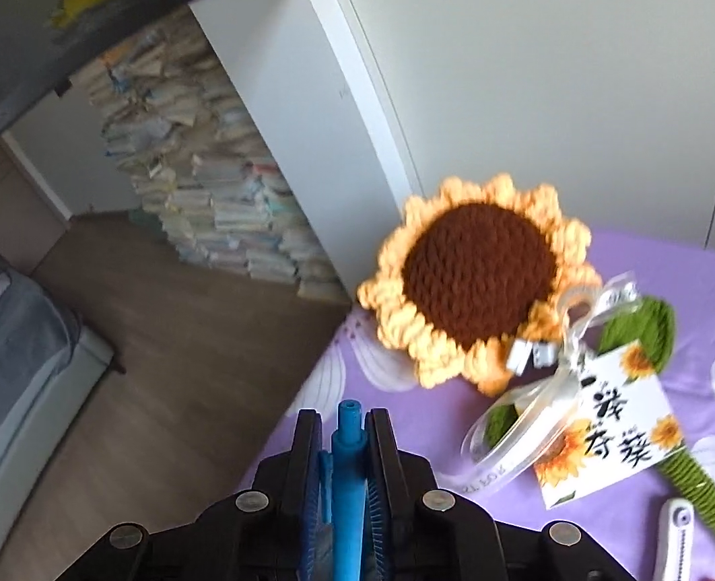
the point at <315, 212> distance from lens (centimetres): 83.3
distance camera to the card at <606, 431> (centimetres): 22.9
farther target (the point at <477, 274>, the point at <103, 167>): point at <103, 167>
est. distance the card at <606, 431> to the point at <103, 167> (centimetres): 260.2
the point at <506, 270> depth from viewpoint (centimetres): 29.8
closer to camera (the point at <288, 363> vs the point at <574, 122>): point at <574, 122>
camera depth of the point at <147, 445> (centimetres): 105.9
